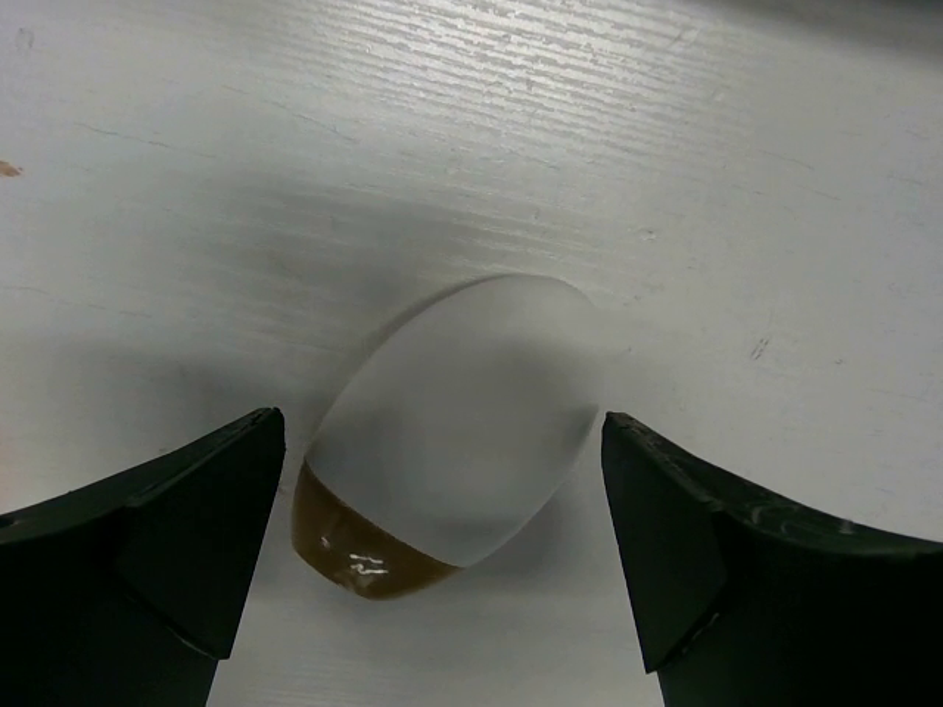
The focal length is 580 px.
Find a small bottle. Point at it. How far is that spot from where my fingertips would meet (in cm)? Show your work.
Where the fingertips would meet: pixel (439, 424), depth ≈ 14.9 cm
Small bottle: pixel (457, 430), depth ≈ 16.0 cm
Ahead = object depth - fingertip depth = 16.0 - 14.9 = 1.1 cm
Right of the fingertips ≈ 0.5 cm
Down from the fingertips ≈ 0.3 cm
Straight-line distance = √(ahead² + right² + down²) = √(1.1² + 0.5² + 0.3²) = 1.2 cm
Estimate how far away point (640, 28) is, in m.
0.13
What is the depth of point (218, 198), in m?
0.14
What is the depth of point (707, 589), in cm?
8.4
